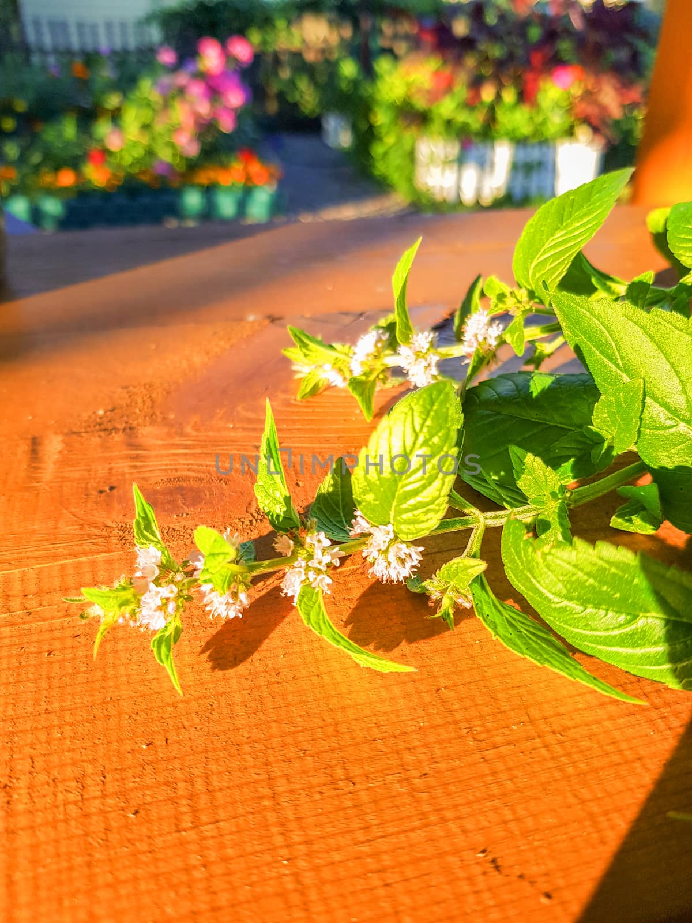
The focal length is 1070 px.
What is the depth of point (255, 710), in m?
0.216
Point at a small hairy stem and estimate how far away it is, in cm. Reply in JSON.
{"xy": [474, 520], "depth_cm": 24.6}
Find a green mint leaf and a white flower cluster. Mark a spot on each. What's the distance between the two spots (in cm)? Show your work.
Green mint leaf: at (531, 639), depth: about 20.9 cm
White flower cluster: at (222, 599), depth: about 22.5 cm
Gap in the image plane: about 6.3 cm
Depth gap = 22.5 - 20.9 = 1.6 cm
Total distance = sqrt(gap in the image plane^2 + depth gap^2) = sqrt(6.3^2 + 1.6^2) = 6.5 cm
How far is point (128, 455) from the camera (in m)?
0.304
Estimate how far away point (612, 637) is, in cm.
20.2
